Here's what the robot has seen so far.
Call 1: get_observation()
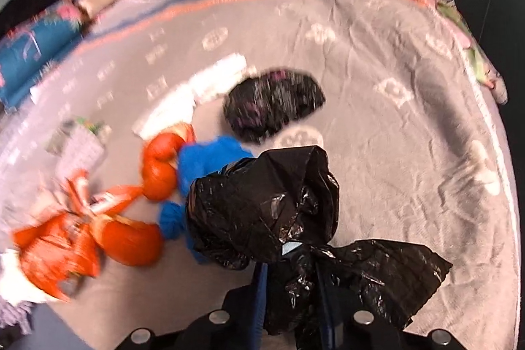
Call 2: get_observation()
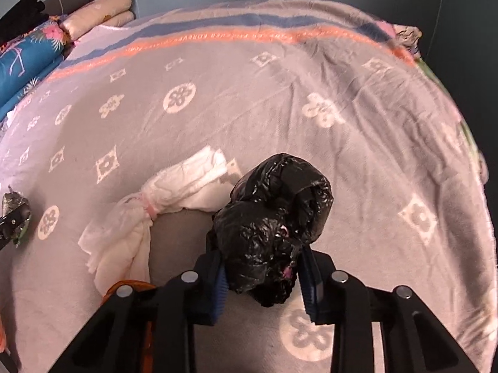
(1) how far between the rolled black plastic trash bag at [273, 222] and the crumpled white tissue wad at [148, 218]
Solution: 0.097 m
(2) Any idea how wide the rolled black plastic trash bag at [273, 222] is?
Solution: 0.047 m
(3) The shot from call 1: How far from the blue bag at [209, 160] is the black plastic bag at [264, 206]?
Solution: 0.095 m
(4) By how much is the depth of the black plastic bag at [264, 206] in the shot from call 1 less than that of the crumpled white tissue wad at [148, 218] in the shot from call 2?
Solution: 0.022 m
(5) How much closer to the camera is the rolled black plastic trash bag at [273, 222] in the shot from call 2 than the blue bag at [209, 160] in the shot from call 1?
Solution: 0.093 m
